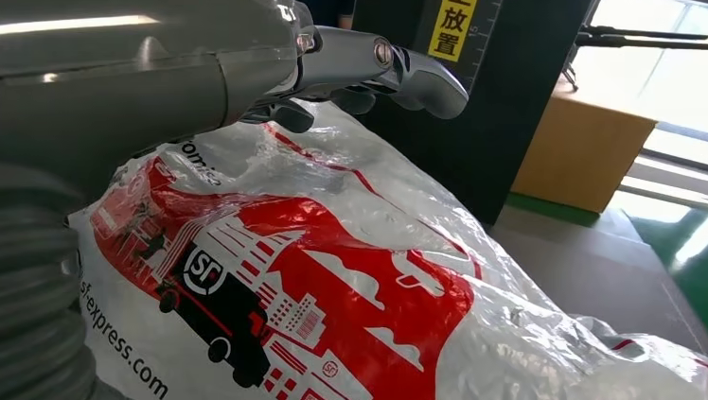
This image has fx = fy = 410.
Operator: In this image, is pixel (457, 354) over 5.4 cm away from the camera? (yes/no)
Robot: yes
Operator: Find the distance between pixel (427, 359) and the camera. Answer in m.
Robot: around 0.11 m
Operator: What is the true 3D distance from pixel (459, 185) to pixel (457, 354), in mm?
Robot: around 273 mm
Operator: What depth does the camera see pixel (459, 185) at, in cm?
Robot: around 37 cm
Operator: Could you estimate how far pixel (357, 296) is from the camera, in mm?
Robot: around 113 mm
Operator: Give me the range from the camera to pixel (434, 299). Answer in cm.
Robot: around 11 cm
